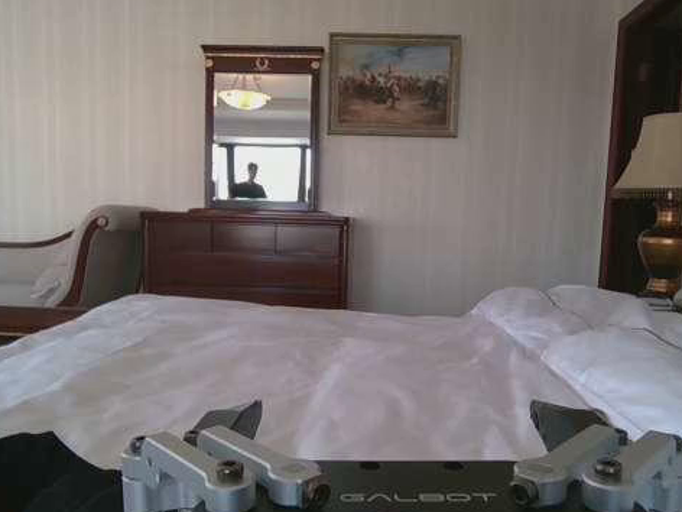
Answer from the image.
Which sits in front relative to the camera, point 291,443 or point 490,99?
Point 291,443.
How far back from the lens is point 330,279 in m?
About 3.12 m.
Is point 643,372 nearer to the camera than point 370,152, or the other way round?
Point 643,372.
